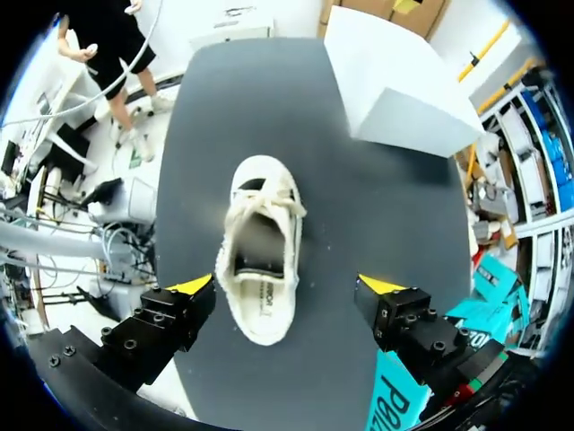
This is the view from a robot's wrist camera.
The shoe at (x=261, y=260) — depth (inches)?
Roughly 8.2 inches.
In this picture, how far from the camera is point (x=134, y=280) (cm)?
I'd estimate 71.5 centimetres.
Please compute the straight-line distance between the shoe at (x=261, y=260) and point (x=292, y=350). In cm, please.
Looks like 17.7 centimetres.
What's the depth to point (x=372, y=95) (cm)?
Close to 21.5 centimetres.
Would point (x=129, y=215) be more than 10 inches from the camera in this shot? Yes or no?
Yes
